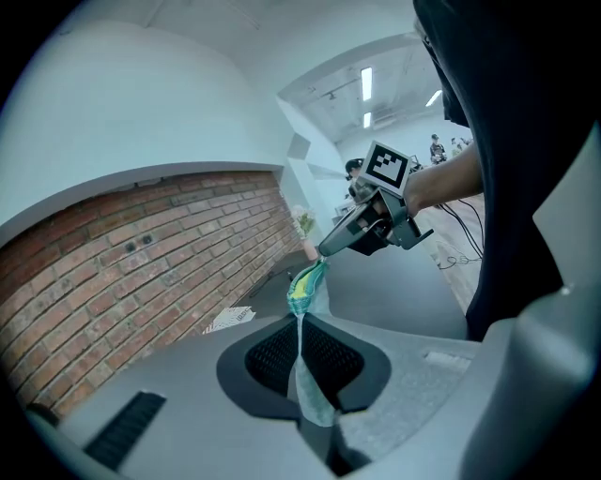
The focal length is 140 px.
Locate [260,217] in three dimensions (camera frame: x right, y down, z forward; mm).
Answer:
(-266, -163, 949)

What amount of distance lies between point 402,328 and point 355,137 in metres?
5.45

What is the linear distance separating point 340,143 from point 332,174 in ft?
7.48

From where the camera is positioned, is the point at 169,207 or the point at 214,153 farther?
the point at 214,153

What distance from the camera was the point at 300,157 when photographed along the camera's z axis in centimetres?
128.9

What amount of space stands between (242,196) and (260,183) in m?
0.25

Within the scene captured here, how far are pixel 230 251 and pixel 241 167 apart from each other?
1.730 ft

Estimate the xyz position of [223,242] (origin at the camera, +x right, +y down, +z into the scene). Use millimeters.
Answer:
(-387, 4, 680)

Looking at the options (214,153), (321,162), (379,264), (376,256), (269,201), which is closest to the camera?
(379,264)

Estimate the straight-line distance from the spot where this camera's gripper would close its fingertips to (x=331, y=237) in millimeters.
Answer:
127

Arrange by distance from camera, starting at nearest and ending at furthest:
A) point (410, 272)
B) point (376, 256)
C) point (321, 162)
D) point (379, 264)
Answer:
point (410, 272) → point (379, 264) → point (376, 256) → point (321, 162)

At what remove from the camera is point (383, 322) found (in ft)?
0.83

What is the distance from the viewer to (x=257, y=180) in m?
1.01

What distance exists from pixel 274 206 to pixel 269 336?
1109 mm

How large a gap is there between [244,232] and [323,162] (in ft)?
6.79

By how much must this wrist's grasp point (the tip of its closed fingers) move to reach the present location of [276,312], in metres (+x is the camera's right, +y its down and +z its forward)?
(-0.087, 0.195, 0.351)

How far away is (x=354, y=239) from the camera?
20.3cm

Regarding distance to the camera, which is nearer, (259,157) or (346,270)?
(346,270)

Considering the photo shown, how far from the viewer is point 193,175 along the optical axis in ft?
1.96

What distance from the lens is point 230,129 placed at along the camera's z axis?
0.69 m

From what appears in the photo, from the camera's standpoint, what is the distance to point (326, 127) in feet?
10.74

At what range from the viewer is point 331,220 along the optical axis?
4.990 ft

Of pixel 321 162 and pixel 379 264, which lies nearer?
pixel 379 264

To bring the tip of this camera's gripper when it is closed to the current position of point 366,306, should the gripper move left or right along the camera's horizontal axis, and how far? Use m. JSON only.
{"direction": "right", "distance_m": 0.164}

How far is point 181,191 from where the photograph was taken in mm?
536

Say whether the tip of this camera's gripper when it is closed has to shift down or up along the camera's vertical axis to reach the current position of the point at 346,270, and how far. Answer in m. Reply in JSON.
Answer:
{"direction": "down", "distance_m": 0.057}

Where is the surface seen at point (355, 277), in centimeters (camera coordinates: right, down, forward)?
(19.1, 12.4, 45.5)
